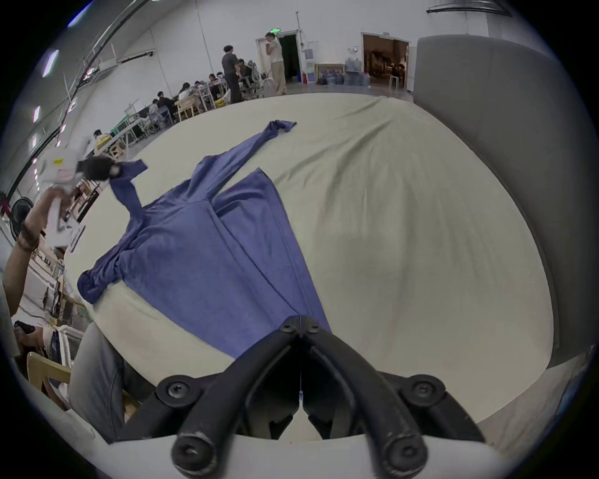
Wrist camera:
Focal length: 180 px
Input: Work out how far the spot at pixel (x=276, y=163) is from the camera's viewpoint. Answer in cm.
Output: 37.6 cm
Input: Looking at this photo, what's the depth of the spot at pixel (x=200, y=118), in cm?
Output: 98.7 cm
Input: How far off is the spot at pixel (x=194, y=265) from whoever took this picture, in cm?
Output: 24.0 cm
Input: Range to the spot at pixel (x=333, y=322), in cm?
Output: 18.1 cm
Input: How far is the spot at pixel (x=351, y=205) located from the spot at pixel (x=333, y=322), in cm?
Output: 18.1 cm
